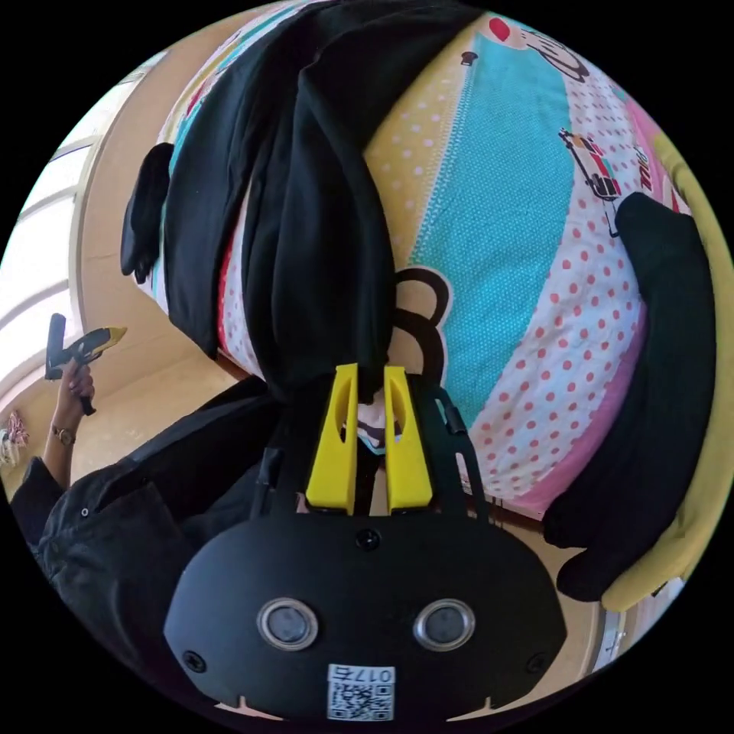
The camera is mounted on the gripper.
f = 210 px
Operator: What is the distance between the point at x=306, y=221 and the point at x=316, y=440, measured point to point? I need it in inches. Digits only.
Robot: 5.9
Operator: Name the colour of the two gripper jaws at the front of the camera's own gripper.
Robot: Bright yellow
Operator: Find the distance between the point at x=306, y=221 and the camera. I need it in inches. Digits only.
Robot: 5.1
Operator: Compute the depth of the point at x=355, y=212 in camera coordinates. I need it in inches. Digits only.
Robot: 4.9
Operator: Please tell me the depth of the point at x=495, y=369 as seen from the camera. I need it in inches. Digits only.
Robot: 5.4
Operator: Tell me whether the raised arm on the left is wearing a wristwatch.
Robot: Yes, there is a watch on the wrist.
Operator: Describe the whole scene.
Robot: A gripper reaches toward dark clothing spread over a colorful sheet with stripes, dots and cartoon designs. On the left, a person's raised hand holds another gripper-like device near a bright window. More dark fabric lies on the right side of the sheet.
